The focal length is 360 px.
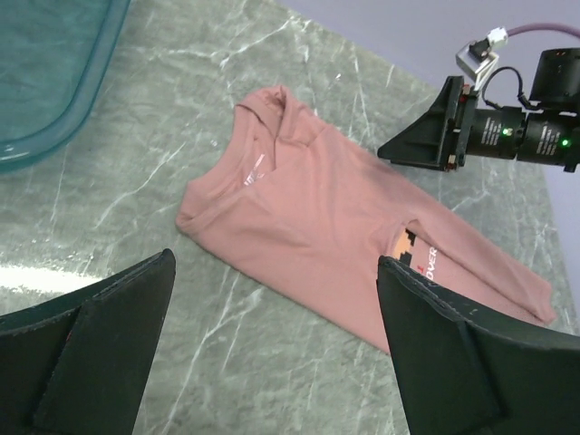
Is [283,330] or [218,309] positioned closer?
[218,309]

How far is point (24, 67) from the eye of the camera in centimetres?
33.0

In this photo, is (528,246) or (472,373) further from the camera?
(528,246)

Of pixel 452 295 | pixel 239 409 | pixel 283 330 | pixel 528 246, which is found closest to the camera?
pixel 452 295

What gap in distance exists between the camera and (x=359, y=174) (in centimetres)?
50.2

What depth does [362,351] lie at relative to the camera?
1.405 feet

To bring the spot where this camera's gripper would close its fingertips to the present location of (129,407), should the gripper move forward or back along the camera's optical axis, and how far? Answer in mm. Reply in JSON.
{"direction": "back", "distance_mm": 40}

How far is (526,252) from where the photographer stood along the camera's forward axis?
2.242 ft

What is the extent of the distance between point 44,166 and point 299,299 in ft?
0.929

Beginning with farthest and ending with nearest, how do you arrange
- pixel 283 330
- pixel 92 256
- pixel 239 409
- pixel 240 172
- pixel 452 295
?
pixel 240 172
pixel 283 330
pixel 239 409
pixel 92 256
pixel 452 295

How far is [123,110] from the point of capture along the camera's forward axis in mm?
366

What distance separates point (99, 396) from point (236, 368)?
0.276 m

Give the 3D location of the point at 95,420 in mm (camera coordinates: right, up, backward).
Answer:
(-50, -52, -91)

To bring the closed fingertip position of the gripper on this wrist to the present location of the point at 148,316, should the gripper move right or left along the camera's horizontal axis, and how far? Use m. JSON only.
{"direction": "left", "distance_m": 0.043}

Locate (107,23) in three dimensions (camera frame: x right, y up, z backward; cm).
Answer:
(-18.2, 19.7, -35.1)

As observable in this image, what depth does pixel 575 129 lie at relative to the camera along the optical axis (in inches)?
14.35

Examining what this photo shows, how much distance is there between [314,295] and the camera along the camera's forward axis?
16.21 inches

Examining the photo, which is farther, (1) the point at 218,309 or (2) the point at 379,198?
(2) the point at 379,198

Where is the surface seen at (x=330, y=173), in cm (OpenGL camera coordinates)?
(5.6, 6.2, -47.5)

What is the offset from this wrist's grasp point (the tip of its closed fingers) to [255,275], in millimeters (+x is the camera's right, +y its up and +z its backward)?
(-30, -42, -233)

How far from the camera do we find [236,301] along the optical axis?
369mm

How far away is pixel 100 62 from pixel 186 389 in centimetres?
31.2

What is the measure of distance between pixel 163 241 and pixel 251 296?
107mm

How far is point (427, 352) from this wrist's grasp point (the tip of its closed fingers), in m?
0.072

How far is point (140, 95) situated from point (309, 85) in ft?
0.786

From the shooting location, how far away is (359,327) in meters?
0.434

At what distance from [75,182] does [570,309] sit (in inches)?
34.68
